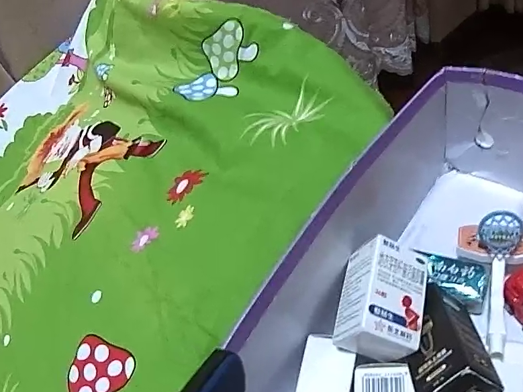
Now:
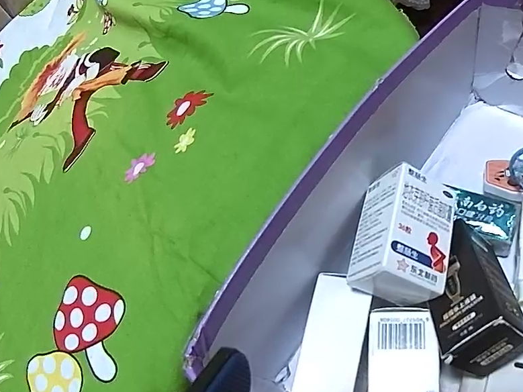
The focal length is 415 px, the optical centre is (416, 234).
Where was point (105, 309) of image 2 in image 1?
[117, 364]
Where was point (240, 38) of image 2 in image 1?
[231, 121]
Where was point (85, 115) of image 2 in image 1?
[91, 186]
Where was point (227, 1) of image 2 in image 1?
[218, 83]
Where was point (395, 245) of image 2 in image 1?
[373, 308]
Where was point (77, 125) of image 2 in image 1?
[84, 196]
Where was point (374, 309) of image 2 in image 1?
[358, 365]
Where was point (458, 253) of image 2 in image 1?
[431, 313]
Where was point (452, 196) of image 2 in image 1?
[425, 262]
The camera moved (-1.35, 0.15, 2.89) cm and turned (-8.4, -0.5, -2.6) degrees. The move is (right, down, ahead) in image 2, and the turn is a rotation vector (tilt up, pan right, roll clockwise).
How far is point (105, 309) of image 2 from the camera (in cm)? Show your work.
In image 1: (117, 364)
Lens distortion: too large to triangulate
Depth ≈ 18.0 cm
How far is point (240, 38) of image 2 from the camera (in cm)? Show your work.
In image 1: (231, 121)
Lens distortion: too large to triangulate
Depth ≈ 25.2 cm
